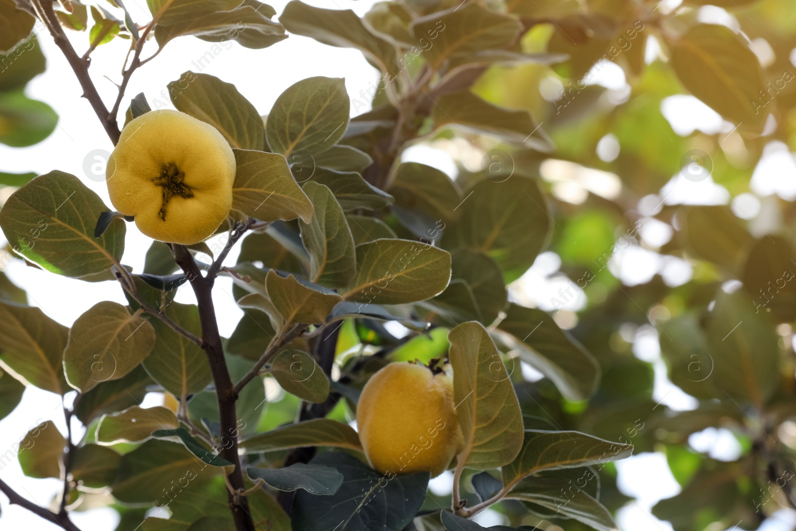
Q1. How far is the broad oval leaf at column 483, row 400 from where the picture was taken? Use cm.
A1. Roughly 54.1 centimeters.

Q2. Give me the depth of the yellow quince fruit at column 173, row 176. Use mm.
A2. It's roughly 480 millimeters from the lens.

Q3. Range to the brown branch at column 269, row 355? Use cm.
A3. 54.1 centimeters, roughly.

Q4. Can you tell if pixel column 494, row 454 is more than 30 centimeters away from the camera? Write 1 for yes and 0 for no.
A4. 1

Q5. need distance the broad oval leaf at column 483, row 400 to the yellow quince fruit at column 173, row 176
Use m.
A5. It's about 0.227 meters.

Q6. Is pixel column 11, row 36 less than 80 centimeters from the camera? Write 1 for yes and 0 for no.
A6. 1

